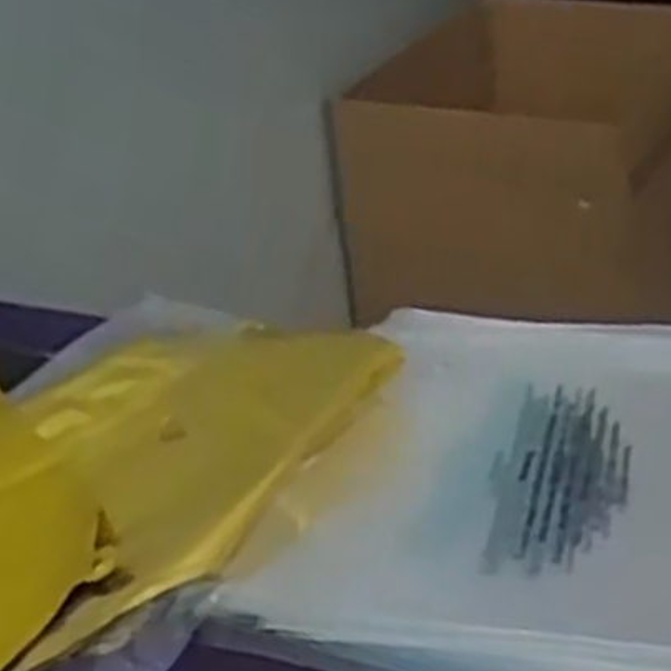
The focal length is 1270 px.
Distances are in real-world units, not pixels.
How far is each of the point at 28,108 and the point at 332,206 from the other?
0.409 m

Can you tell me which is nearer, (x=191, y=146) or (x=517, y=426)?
(x=517, y=426)

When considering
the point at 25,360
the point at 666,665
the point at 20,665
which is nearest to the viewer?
the point at 666,665

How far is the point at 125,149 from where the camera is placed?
1.783 metres

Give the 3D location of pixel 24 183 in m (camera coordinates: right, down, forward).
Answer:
(-0.421, -0.204, 1.794)

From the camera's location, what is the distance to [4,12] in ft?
5.568

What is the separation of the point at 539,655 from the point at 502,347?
0.625 ft

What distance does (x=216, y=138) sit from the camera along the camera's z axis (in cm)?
165.4

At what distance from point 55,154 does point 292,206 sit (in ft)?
1.091

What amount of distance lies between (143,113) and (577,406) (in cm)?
129.2

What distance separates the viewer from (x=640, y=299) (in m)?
2.096

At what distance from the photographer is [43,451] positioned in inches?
21.23

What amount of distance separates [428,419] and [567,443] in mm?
58

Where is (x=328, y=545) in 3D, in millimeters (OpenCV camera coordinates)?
(-3, 79, 473)

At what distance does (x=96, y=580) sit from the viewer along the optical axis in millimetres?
460

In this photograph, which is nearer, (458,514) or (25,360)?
(458,514)

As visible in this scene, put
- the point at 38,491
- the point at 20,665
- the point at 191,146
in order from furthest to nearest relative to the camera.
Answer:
1. the point at 191,146
2. the point at 38,491
3. the point at 20,665

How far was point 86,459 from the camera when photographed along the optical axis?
0.530m

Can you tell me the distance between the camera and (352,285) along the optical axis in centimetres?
179.9

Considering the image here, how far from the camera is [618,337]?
0.557 metres

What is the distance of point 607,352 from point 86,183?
1.338m

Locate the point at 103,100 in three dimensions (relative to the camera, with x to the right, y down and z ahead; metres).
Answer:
(-0.303, -0.307, 1.743)

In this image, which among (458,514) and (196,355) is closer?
(458,514)
